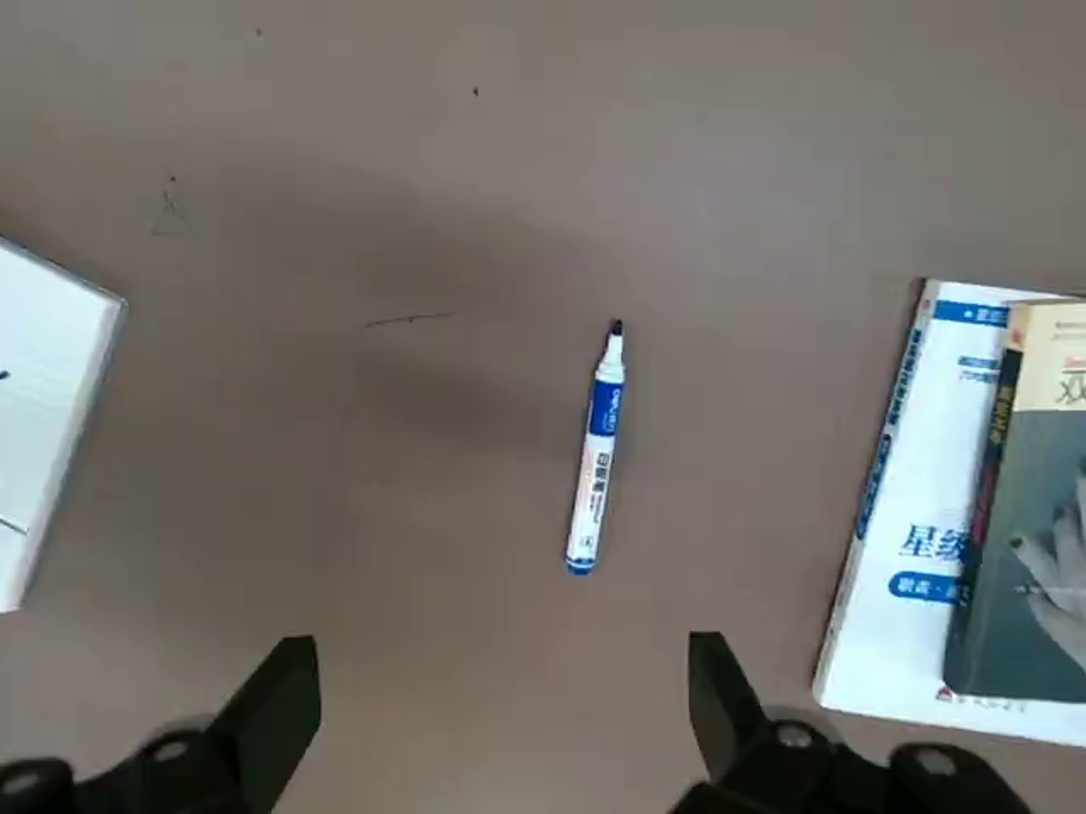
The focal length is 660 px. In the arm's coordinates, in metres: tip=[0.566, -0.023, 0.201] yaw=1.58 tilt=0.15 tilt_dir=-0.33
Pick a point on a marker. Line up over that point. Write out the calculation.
Marker: pixel (598, 457)
Spot straight below the gripper: (548, 419)
Error right in the image ≈ 0.026 m
Error up in the image ≈ -0.016 m
Image right, in the arm's axes = (cos(yaw), sin(yaw)) = (cos(1.58), sin(1.58)) = (-0.009, 1.000)
Image up, in the arm's axes = (-sin(yaw), cos(yaw)) = (-1.000, -0.009)
Move = error right * image right + error up * image up = 0.026 * (-0.009, 1.000) + (-0.016) * (-1.000, -0.009) = (0.016, 0.026) m
New position = tip + move = (0.566, -0.023) + (0.016, 0.026) = (0.582, 0.003) m
Length of the move = sqrt(0.016^2 + 0.026^2) = 0.031 m
Lined up to begin with (within 0.02 m)? 0.031 >= 0.02, so no
